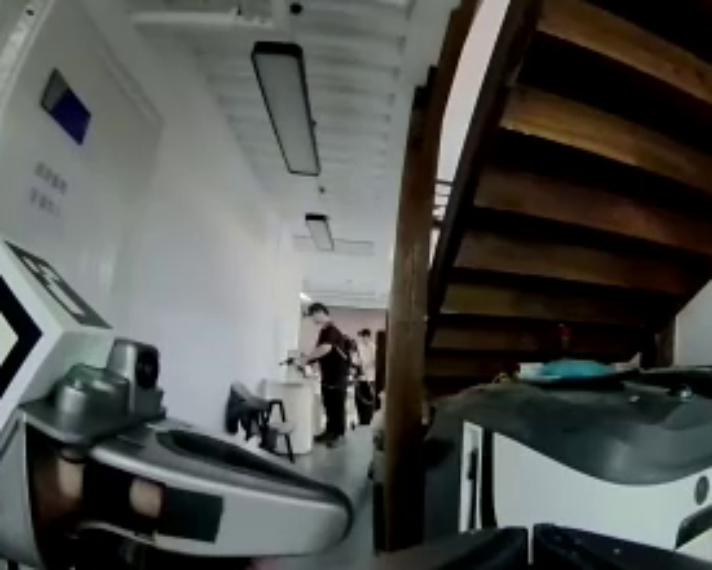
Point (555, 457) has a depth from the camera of 49.3 centimetres.
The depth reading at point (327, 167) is 336.5 centimetres.
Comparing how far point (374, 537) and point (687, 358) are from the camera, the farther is point (374, 537).
